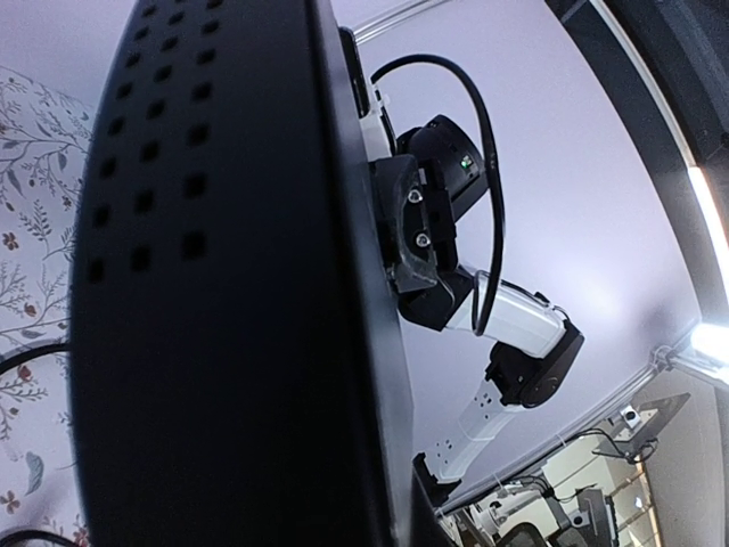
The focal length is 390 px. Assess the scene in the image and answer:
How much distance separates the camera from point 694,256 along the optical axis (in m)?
1.903

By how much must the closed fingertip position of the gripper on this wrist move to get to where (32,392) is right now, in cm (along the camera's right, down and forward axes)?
(-21.2, 2.8, 8.6)

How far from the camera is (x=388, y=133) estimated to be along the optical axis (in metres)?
0.217

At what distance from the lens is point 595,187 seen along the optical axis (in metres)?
0.772

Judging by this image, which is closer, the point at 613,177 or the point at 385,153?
the point at 385,153

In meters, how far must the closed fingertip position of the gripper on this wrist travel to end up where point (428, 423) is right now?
0.782

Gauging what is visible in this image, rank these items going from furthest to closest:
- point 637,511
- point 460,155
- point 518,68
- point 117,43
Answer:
point 637,511
point 518,68
point 117,43
point 460,155

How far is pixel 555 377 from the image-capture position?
1.393 feet

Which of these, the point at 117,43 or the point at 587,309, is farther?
the point at 587,309

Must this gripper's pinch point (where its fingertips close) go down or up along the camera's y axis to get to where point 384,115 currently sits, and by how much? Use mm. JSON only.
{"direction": "up", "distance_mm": 138}

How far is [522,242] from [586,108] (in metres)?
0.370

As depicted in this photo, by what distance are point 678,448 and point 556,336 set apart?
3980mm

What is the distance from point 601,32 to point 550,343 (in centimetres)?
236.8

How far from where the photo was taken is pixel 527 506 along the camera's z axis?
4.239 feet

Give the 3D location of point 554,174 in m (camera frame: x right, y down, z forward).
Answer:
(0.427, -0.206, 0.770)

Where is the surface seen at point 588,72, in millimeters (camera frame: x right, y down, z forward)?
(551, -475, 749)

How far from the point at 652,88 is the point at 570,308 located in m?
1.689

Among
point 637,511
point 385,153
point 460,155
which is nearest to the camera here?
point 385,153

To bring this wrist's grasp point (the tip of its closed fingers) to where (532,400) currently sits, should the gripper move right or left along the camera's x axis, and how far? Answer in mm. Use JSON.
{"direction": "right", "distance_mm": 214}

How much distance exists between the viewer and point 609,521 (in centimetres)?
56.4

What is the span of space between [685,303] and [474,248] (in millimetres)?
639

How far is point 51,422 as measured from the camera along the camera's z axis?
0.597ft

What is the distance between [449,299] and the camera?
316 millimetres

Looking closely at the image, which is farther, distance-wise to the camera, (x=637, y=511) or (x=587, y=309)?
(x=637, y=511)

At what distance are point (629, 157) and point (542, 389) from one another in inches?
27.13

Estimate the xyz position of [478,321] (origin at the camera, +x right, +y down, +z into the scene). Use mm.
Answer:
(109, 50, 347)

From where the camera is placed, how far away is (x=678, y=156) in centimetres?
170.2
